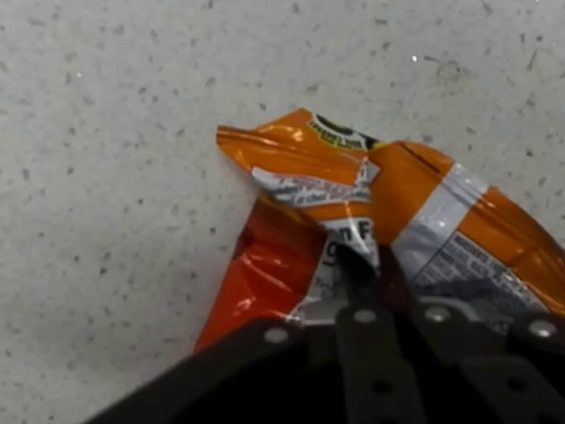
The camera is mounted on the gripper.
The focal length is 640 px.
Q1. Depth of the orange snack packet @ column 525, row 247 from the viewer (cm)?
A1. 16.5 cm.

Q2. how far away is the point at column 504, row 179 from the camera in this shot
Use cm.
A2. 19.8 cm.

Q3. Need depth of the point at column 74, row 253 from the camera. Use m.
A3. 0.189 m.

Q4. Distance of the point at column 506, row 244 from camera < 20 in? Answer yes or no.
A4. Yes.

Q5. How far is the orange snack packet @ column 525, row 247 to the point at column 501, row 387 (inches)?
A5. 3.0 in.

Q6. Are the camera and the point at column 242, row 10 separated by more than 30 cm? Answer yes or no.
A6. No.

